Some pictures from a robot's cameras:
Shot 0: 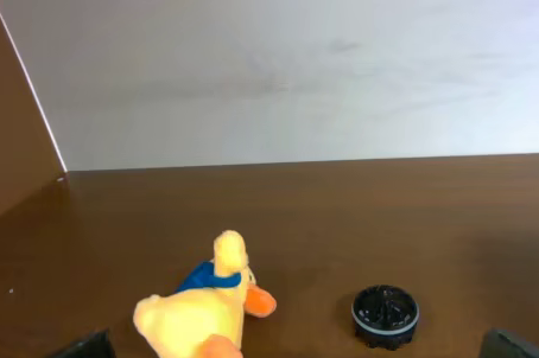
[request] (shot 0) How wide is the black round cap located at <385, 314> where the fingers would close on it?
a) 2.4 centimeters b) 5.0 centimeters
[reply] b
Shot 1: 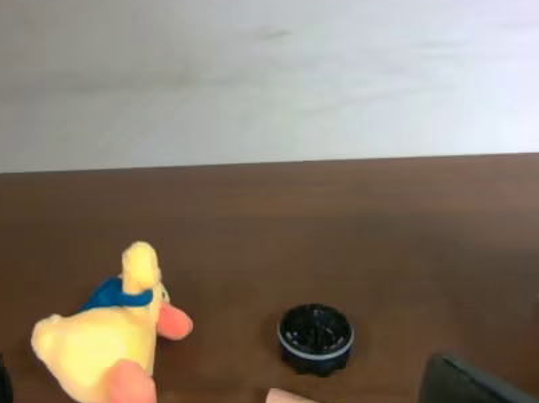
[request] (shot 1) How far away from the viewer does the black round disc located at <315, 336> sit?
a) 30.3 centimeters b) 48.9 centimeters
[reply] a
